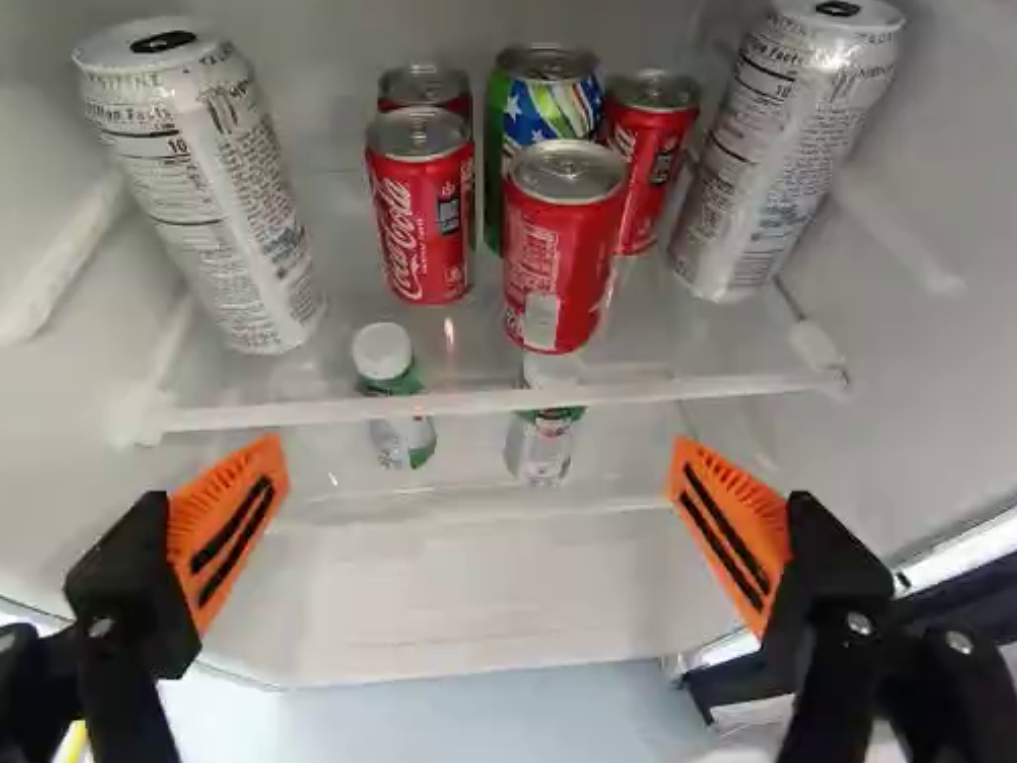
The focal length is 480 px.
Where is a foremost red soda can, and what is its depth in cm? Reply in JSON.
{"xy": [650, 108], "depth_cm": 26.6}
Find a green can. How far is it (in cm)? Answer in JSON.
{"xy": [543, 90], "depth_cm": 24.8}
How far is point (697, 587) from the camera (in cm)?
47.7
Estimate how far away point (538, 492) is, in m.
0.41
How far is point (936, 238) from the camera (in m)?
0.21
